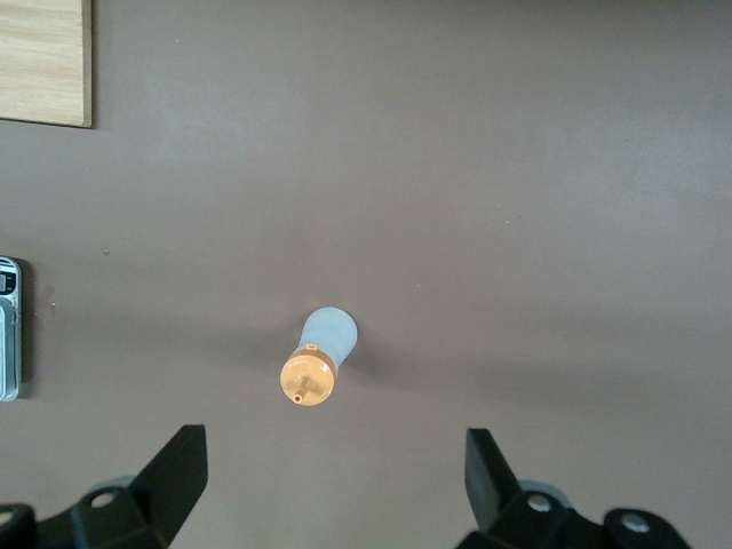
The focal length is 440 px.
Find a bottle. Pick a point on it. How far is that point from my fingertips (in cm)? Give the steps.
Where the fingertips would meet: at (339, 437), depth ~ 16.4 cm
Bottle: at (328, 337), depth ~ 48.6 cm
Ahead = object depth - fingertip depth = 48.6 - 16.4 = 32.2 cm
Right of the fingertips ~ -3.3 cm
Down from the fingertips ~ 0.8 cm
Total distance = sqrt(ahead**2 + right**2 + down**2) = sqrt(32.2**2 + (-3.3)**2 + 0.8**2) = 32.4 cm
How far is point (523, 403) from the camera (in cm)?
58.8
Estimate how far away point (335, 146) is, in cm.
54.2
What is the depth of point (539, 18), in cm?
50.2
